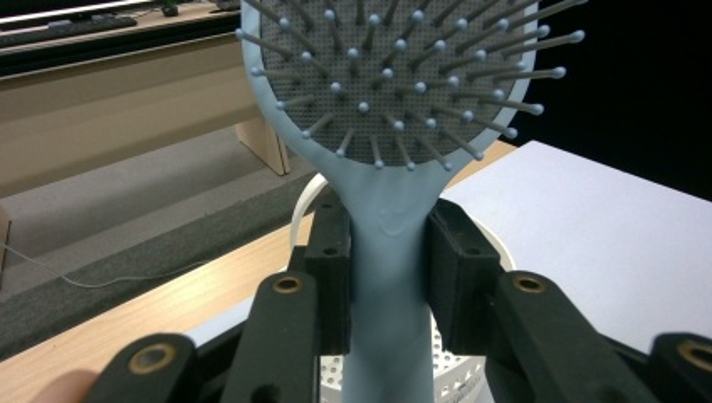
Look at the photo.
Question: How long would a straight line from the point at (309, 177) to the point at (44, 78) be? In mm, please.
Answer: 1038 mm

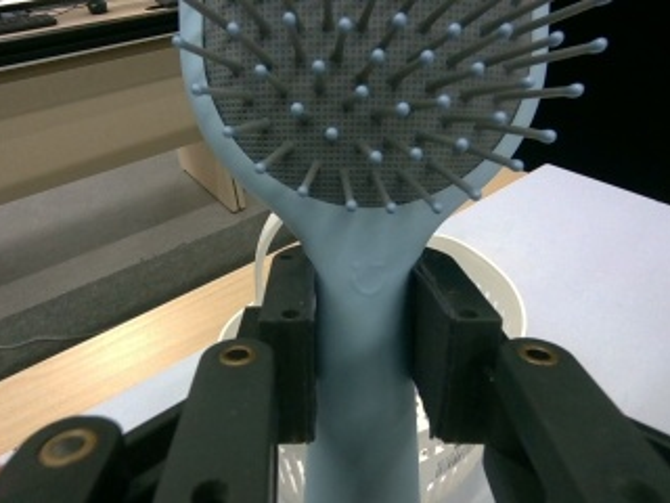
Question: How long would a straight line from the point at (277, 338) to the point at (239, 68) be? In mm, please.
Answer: 47 mm

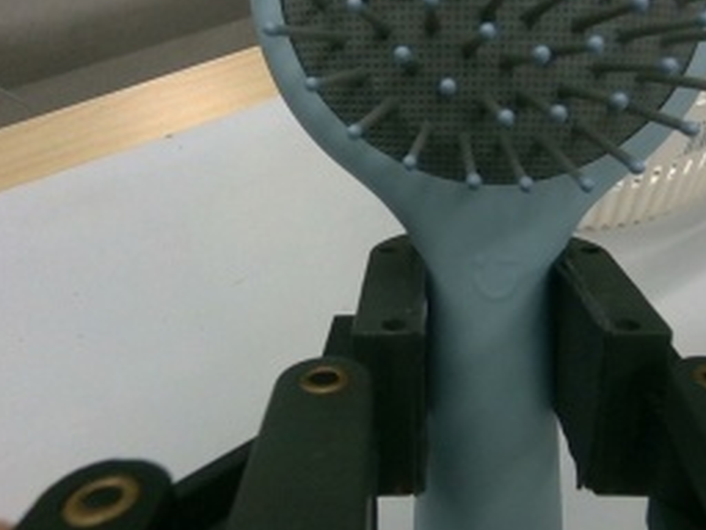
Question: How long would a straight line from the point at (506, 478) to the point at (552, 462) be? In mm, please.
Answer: 9 mm

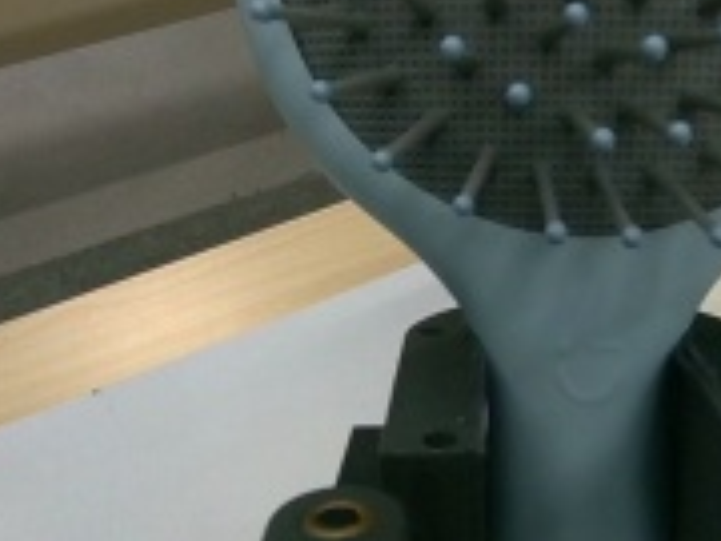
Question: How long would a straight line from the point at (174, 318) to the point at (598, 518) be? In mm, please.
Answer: 370 mm

